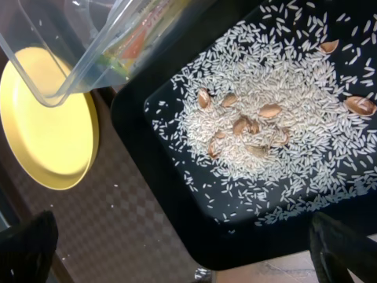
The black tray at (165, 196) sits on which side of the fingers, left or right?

Left

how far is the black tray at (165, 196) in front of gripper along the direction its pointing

13.5 cm

